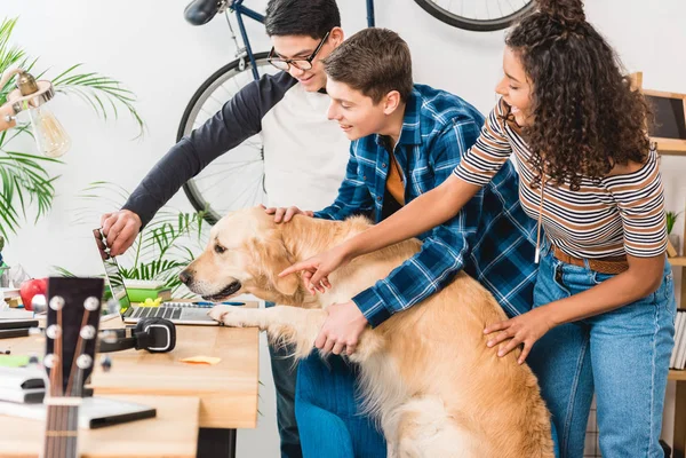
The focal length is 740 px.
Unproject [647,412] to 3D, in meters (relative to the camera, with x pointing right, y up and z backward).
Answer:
(0.67, -0.41, -1.64)

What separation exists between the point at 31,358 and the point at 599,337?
1.25 m

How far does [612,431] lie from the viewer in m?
1.69

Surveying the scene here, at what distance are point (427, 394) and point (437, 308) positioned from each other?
0.21m

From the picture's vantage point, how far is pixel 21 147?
3234 mm

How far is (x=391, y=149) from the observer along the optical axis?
2012mm

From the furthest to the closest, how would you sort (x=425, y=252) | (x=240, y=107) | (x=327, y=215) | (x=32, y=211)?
(x=32, y=211)
(x=240, y=107)
(x=327, y=215)
(x=425, y=252)

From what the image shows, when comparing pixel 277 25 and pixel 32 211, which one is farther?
pixel 32 211

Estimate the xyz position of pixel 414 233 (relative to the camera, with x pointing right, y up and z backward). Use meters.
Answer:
(0.17, -0.01, -1.77)

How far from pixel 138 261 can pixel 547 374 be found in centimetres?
212

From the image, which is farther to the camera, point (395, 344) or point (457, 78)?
point (457, 78)

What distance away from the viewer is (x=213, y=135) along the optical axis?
2568mm

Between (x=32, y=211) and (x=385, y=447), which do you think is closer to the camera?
(x=385, y=447)

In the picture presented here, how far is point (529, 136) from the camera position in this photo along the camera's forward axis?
4.87 feet

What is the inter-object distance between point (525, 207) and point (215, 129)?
1.24 meters

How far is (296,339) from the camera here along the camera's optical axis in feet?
6.12

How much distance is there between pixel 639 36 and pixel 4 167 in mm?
2919

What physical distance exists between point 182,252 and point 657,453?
2.29 metres

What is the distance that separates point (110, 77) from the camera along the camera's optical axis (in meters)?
3.30

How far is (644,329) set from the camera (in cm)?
165

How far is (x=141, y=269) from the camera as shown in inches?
118

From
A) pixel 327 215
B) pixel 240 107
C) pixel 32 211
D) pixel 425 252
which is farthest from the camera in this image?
pixel 32 211

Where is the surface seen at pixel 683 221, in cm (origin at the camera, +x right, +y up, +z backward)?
(158, 3, -346)
